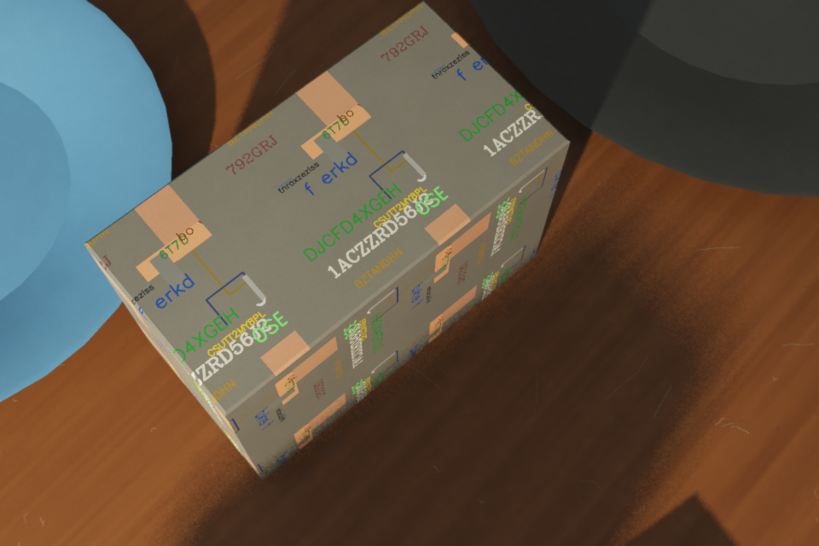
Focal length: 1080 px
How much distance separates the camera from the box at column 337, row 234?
28.8cm
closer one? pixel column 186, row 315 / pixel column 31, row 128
pixel column 186, row 315
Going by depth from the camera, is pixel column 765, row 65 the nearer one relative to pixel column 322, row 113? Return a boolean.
false
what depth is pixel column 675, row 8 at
41.2cm
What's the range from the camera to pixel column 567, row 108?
37.7cm
